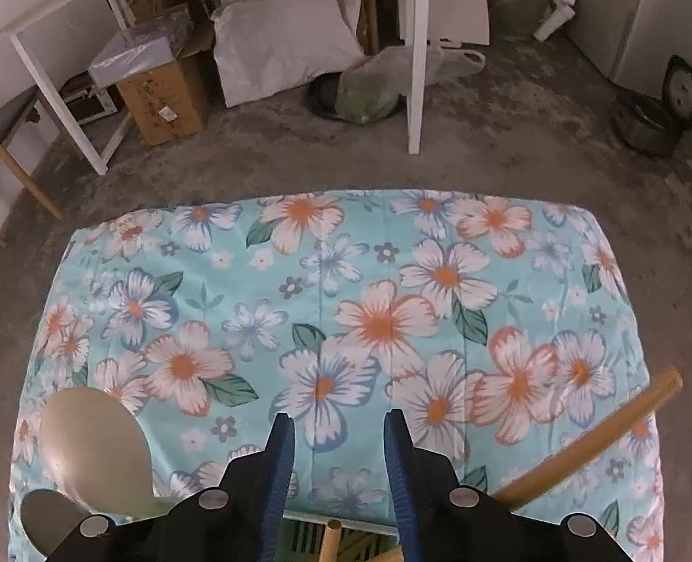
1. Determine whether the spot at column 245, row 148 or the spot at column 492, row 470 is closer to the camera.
The spot at column 492, row 470.
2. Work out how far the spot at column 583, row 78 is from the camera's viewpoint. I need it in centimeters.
Roughly 132.0 cm.
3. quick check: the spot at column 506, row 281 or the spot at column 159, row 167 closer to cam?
The spot at column 506, row 281.
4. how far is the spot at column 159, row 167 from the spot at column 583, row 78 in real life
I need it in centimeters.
Roughly 172.7 cm.
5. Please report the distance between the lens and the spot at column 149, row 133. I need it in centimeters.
Roughly 116.9 cm.
